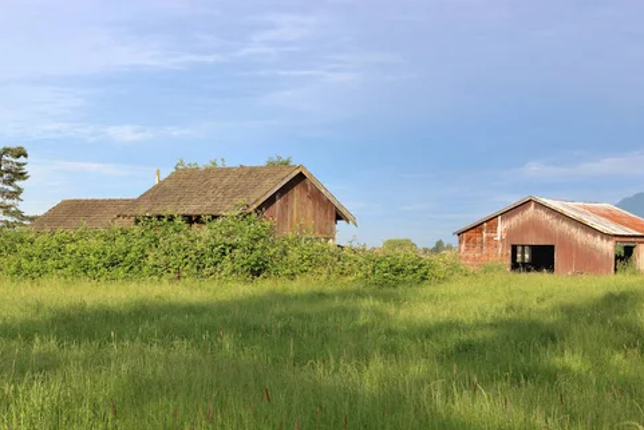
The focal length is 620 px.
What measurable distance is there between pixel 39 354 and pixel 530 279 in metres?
20.3

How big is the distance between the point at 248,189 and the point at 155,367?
2476cm

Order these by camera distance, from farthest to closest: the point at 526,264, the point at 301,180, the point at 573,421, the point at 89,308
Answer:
1. the point at 526,264
2. the point at 301,180
3. the point at 89,308
4. the point at 573,421

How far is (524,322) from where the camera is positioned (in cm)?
1139

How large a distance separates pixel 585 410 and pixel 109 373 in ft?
14.3

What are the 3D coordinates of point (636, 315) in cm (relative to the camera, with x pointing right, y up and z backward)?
(638, -204, -1265)

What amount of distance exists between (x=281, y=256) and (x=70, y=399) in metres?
18.4

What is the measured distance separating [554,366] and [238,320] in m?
5.66

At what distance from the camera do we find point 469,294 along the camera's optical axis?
56.7ft

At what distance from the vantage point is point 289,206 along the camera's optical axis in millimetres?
33133

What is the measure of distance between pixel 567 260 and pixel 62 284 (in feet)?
95.3

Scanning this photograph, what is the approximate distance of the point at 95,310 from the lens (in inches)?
500

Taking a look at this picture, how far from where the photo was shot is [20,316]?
455 inches

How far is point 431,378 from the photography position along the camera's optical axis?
6302 mm

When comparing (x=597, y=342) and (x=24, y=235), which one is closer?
(x=597, y=342)

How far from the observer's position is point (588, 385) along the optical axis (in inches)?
251

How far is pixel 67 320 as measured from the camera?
11.3 m

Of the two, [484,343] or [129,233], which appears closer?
[484,343]

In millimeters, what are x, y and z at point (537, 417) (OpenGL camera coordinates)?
(1631, -1530, -4701)

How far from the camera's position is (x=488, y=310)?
1316 centimetres

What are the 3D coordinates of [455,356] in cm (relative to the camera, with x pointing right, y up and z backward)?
(173, -184, -805)

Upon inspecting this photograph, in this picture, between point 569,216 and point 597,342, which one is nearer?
point 597,342

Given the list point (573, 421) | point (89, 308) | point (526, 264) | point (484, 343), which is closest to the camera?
point (573, 421)
